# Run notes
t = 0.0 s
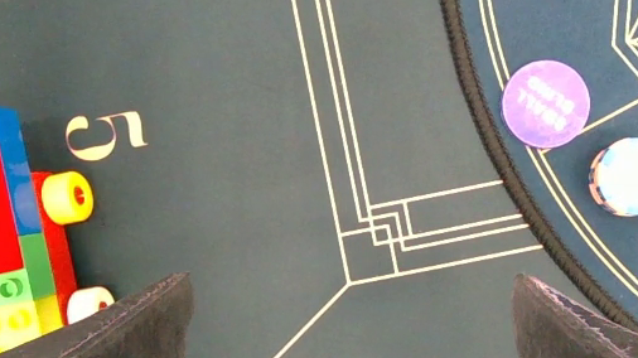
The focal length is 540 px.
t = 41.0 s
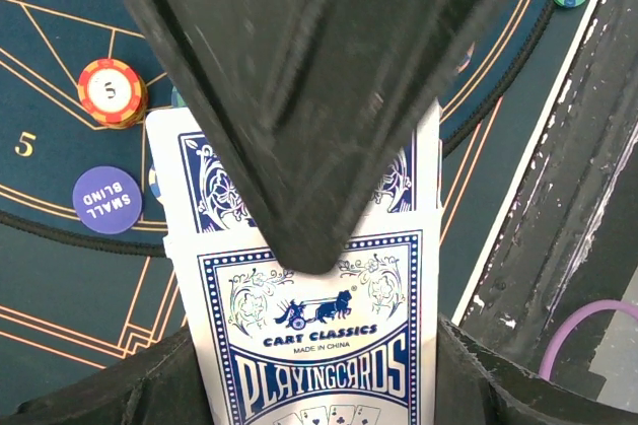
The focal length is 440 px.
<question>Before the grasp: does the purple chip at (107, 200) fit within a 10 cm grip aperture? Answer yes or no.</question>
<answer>Yes</answer>
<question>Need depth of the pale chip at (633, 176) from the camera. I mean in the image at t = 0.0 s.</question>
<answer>About 27.6 cm</answer>
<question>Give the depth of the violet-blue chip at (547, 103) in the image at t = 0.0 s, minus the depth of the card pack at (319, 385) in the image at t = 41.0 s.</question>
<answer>17.5 cm</answer>
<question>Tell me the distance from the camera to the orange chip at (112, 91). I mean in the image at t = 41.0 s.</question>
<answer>About 27.9 cm</answer>
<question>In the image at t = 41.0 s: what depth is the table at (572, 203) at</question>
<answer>About 32.9 cm</answer>
